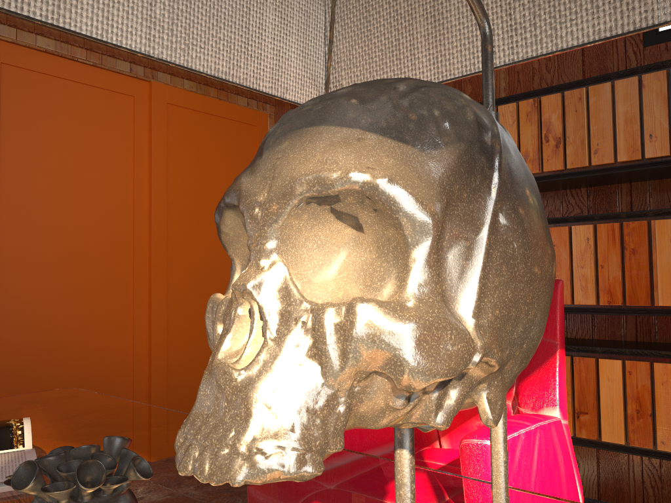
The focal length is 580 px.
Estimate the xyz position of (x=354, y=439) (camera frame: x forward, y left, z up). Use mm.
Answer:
(1571, -52, -509)

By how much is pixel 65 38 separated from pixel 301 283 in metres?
3.09

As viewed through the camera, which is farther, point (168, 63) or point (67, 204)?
point (67, 204)

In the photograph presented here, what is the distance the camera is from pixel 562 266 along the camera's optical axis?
231cm

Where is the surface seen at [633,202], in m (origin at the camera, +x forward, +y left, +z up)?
(2.44, -1.26, 0.21)

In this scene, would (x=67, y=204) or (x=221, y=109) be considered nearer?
(x=67, y=204)

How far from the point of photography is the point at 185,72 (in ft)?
11.0

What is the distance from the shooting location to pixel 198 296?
3.37 metres

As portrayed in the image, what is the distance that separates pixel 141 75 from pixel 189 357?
158cm

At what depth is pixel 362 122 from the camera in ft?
0.66

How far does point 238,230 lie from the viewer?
0.76 ft

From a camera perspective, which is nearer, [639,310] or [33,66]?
[639,310]

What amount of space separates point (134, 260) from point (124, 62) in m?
1.04

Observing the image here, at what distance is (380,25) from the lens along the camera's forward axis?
0.42 m

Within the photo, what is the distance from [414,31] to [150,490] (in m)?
0.81

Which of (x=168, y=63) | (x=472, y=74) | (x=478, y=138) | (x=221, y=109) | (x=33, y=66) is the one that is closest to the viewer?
(x=478, y=138)

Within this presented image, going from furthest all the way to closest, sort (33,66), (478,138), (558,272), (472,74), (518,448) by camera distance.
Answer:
1. (33,66)
2. (558,272)
3. (518,448)
4. (472,74)
5. (478,138)

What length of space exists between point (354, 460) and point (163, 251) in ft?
7.81

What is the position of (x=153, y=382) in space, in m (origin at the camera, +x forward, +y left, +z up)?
(3.10, 0.97, -0.70)

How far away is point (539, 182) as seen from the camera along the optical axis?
2.41 metres

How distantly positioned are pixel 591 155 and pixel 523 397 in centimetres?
119

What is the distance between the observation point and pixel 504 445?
316mm

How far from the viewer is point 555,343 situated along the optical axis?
1427mm
